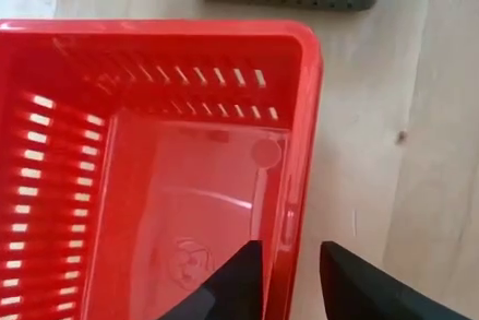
The estimated depth of the red basket at pixel [135, 153] from the camera is 166 millimetres.
The sideways correction needed to align the end effector with the red basket at pixel [135, 153] is 68 millimetres to the left.
